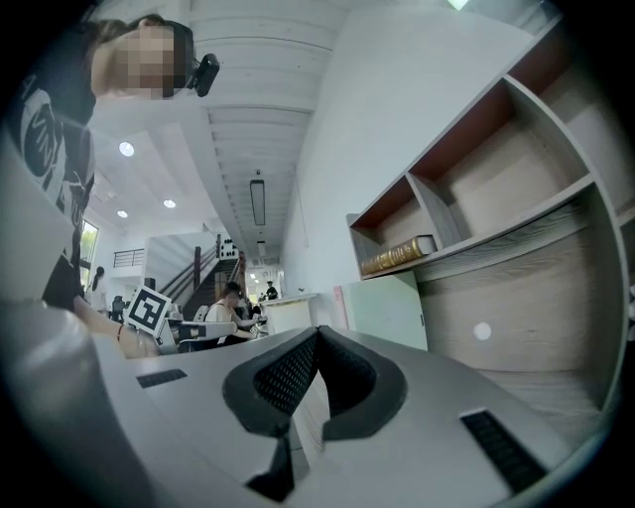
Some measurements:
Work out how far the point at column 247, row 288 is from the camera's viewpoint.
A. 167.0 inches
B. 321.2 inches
A. 167.0 inches
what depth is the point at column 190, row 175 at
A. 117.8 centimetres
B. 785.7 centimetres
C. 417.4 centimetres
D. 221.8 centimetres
D. 221.8 centimetres
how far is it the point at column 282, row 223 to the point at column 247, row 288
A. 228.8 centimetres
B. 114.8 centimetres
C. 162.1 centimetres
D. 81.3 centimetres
A. 228.8 centimetres
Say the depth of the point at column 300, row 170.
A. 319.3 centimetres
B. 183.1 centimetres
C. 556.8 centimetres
B. 183.1 centimetres
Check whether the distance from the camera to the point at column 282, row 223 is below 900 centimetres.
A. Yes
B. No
A. Yes
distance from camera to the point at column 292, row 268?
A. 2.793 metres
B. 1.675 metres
A. 2.793 metres
